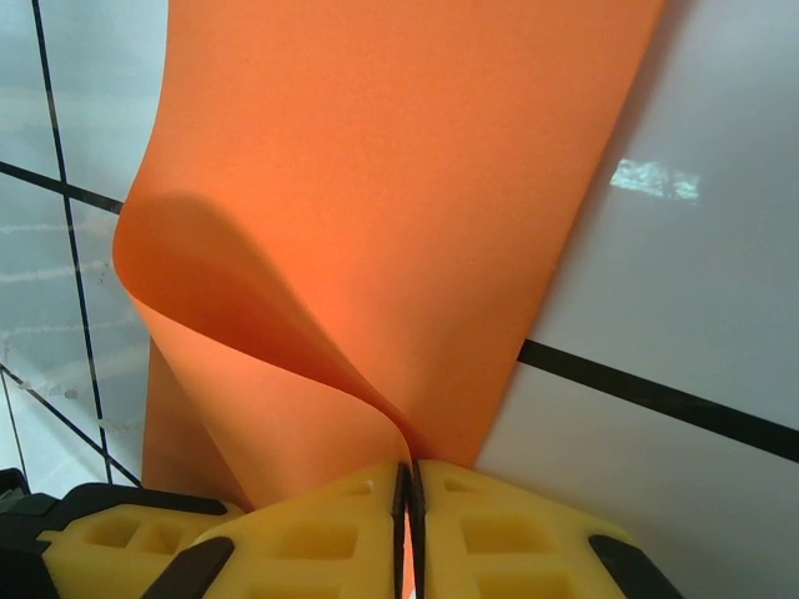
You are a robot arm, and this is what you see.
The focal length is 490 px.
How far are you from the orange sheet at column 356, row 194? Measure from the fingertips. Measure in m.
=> 0.055
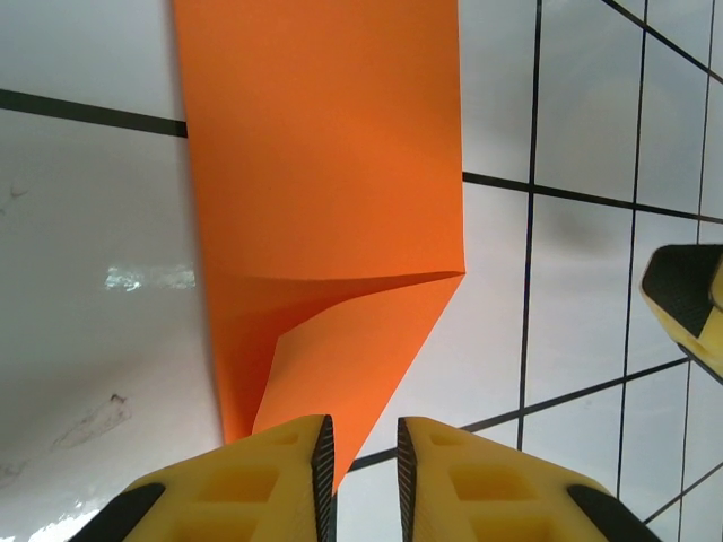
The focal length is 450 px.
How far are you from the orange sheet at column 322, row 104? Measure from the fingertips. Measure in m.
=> 0.094
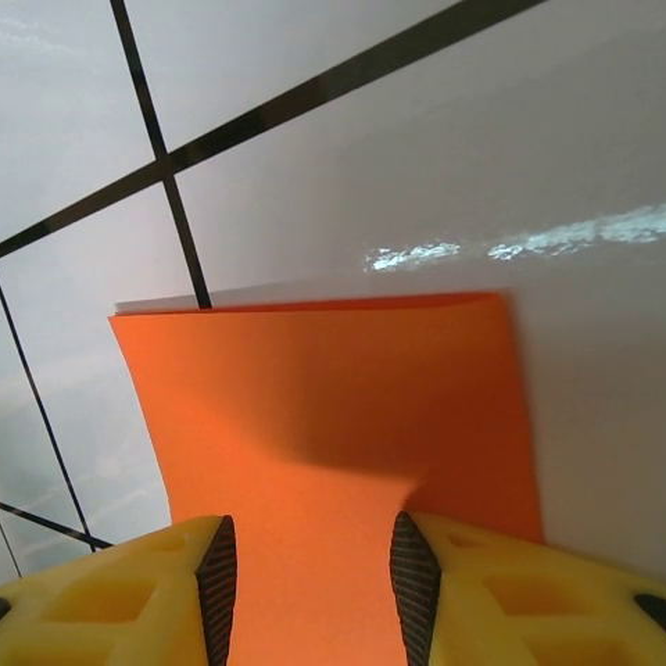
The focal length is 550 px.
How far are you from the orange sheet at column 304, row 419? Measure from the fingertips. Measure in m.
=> 0.021
